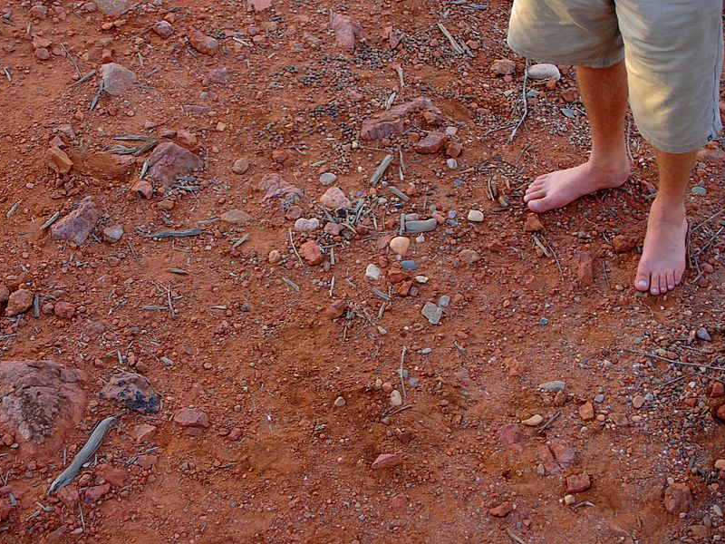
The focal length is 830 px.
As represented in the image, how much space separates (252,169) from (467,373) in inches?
40.1

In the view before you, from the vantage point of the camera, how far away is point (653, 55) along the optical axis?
6.06 feet

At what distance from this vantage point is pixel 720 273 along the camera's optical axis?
7.78ft

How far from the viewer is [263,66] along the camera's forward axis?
3023mm

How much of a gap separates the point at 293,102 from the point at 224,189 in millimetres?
457

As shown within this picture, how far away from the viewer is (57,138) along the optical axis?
273 cm

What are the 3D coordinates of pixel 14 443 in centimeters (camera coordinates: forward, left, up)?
(201, 84, -41)

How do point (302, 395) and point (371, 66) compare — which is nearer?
point (302, 395)

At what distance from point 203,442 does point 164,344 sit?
1.09ft

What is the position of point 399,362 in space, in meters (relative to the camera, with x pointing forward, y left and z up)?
(2.19, -0.10, -0.24)

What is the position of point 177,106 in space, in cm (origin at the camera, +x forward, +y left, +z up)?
(288, 64, 57)

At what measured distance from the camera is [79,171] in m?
2.66

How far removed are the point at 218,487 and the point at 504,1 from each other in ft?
7.66

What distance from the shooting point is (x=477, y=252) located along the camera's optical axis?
2.45 metres

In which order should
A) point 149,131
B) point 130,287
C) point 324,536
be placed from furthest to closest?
point 149,131 → point 130,287 → point 324,536

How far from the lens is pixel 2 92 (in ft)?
9.65

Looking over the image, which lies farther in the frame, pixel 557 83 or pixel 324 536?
pixel 557 83

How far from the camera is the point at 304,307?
232cm

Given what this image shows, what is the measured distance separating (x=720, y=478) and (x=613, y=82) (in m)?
1.09

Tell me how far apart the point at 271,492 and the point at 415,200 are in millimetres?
1048

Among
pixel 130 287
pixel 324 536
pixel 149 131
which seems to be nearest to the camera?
pixel 324 536

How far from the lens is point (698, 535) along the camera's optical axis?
1.83 metres
